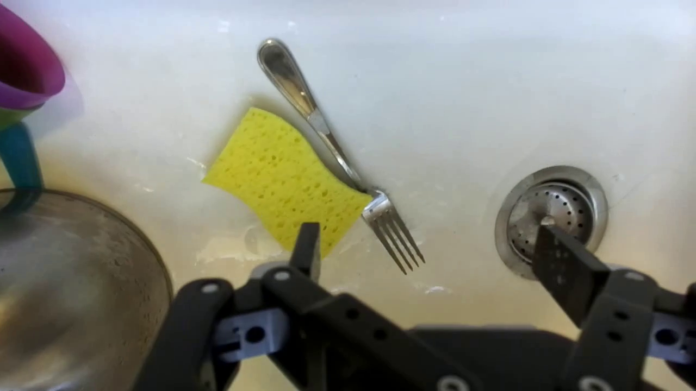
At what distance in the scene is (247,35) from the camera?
0.962 feet

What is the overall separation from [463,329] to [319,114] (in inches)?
9.58

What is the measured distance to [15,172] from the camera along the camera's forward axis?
0.974 ft

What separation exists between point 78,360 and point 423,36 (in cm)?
31.8

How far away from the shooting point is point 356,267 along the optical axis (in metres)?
0.357

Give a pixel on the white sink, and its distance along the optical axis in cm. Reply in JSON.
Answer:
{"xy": [462, 109], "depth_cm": 32.8}

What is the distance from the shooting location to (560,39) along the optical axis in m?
0.319

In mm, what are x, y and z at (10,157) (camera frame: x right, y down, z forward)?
(-250, -29, 293)

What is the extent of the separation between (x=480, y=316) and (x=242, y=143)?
0.275 m

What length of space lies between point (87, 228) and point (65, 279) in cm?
4.3

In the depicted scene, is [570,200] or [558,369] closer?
[558,369]

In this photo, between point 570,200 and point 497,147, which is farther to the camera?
point 570,200

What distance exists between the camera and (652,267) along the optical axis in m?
0.398

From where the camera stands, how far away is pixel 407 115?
1.064 feet

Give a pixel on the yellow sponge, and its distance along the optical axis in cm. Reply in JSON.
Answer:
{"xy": [288, 174], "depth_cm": 32.0}

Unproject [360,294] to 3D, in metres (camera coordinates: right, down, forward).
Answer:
(0.009, 0.089, 0.364)

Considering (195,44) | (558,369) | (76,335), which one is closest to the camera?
(558,369)

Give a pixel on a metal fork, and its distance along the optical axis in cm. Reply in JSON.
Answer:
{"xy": [288, 76], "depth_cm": 30.4}

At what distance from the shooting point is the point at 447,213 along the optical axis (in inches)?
13.96

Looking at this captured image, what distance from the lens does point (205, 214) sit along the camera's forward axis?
329 millimetres
